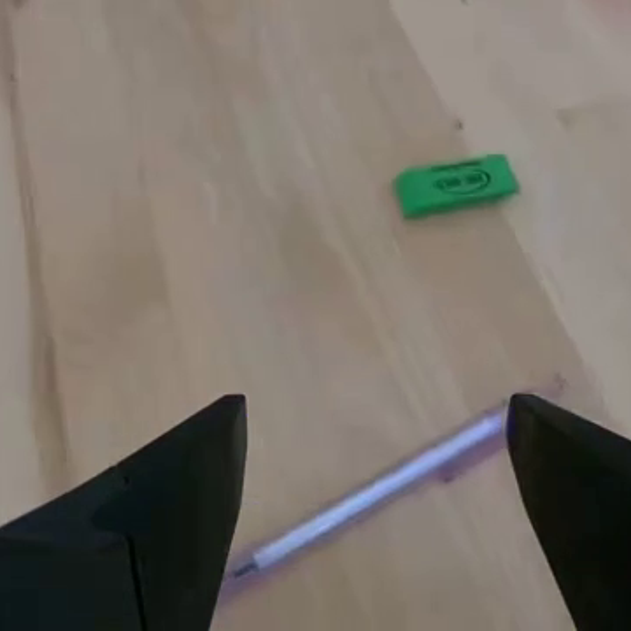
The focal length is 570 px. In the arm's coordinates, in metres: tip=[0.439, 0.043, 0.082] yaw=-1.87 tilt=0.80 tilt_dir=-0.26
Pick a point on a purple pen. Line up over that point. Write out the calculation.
Purple pen: at (372, 500)
Spot straight below the gripper: (363, 485)
Offset right in the image ≈ 0.003 m
Offset up in the image ≈ -0.004 m
Image right, in the arm's axes = (cos(yaw), sin(yaw)) = (cos(-1.87), sin(-1.87)) = (-0.295, -0.956)
Image up, in the arm's axes = (-sin(yaw), cos(yaw)) = (0.956, -0.295)
Move = offset right × image right + offset up × image up = 0.003 × (-0.295, -0.956) + (-0.004) × (0.956, -0.295) = (-0.005, -0.002) m
Goal = tip + move = (0.439, 0.043) + (-0.005, -0.002) = (0.434, 0.041) m
Length of the move = √((-0.005)² + (-0.002)²) = 0.005 m
Lined up before the move (within 0.02 m)? 0.005 < 0.02, so yes
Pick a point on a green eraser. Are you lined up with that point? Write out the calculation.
Green eraser: at (458, 183)
Spot straight below the gripper: (363, 485)
Offset right in the image ≈ 0.043 m
Offset up in the image ≈ 0.121 m
Image right, in the arm's axes = (cos(yaw), sin(yaw)) = (cos(-1.87), sin(-1.87)) = (-0.295, -0.956)
Image up, in the arm's axes = (-sin(yaw), cos(yaw)) = (0.956, -0.295)
Move = offset right × image right + offset up × image up = 0.043 × (-0.295, -0.956) + 0.121 × (0.956, -0.295) = (0.103, -0.077) m
Goal = tip + move = (0.439, 0.043) + (0.103, -0.077) = (0.542, -0.034) m
Length of the move = √(0.103² + (-0.077)²) = 0.129 m
Lined up (within 0.02 m)? 0.129 ≥ 0.02, so no
